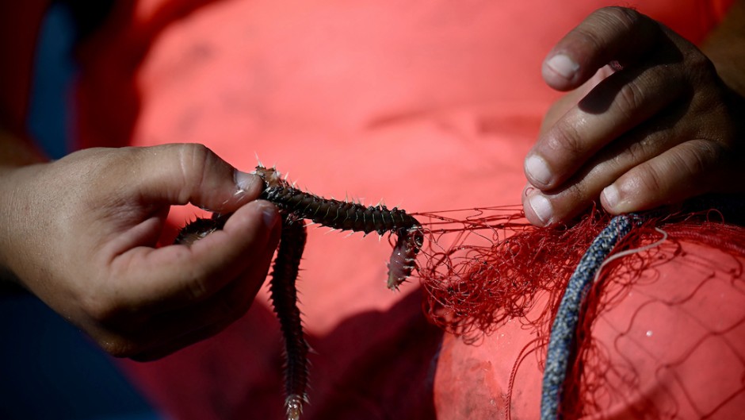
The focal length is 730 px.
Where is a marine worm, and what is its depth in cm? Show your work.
Pixel: (350, 220)
Opposite edges: (255, 172), (418, 250)
Span in pixels = sqrt((418 - 255)^2 + (250 - 172)^2) = 181 px
True span: about 8.5 cm
Distance = focal length * true span / span in pixels = 730 * 8.5 / 181 = 34.3 cm
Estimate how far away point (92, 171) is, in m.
0.311
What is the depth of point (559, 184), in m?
0.324
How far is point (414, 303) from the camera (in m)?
0.372
